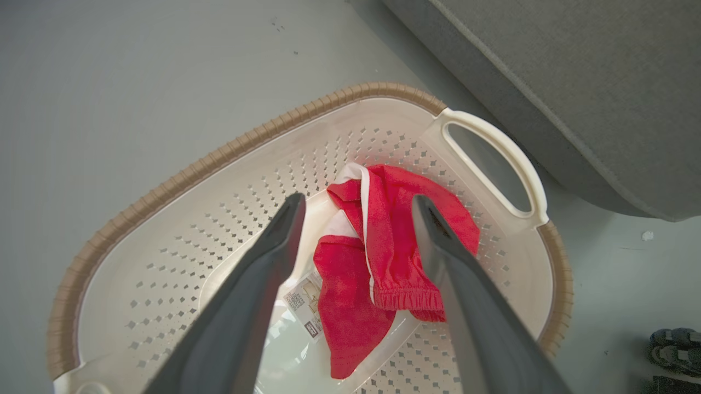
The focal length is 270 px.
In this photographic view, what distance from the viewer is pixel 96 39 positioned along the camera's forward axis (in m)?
0.376

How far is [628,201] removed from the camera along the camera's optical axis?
0.276m

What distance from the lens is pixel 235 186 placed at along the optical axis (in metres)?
0.197

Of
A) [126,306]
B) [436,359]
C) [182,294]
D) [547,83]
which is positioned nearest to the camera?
[126,306]

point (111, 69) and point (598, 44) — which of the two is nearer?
point (598, 44)

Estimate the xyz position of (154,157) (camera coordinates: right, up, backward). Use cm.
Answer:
(-24.8, 3.8, -33.3)

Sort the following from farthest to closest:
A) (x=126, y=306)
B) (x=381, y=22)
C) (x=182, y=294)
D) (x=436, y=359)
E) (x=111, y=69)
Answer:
(x=381, y=22)
(x=111, y=69)
(x=436, y=359)
(x=182, y=294)
(x=126, y=306)

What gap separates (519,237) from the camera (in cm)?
22.2

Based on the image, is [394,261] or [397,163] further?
[397,163]

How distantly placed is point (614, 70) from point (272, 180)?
1.024 ft

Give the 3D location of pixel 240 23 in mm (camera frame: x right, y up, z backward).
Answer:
(-179, 267, -426)

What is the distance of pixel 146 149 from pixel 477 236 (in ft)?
1.307

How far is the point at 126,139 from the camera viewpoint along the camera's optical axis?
13.17 inches

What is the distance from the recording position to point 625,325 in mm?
355

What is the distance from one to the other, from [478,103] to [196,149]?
0.428 metres

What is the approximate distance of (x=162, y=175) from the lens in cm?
32.6

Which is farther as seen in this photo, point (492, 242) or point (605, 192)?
point (605, 192)

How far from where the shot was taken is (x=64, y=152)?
31.6 cm

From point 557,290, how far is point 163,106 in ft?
1.569

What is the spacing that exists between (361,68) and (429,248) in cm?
40.6

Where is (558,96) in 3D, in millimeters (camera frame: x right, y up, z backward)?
(214, 95, -271)

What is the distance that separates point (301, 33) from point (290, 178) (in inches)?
12.49

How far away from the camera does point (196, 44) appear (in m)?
0.399
